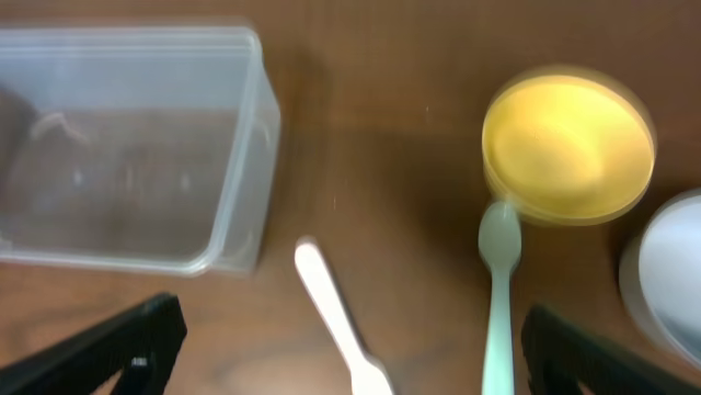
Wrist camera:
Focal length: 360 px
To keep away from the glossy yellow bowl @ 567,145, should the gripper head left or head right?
left
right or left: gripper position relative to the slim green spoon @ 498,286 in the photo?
left
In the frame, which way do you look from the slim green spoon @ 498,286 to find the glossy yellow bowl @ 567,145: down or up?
up
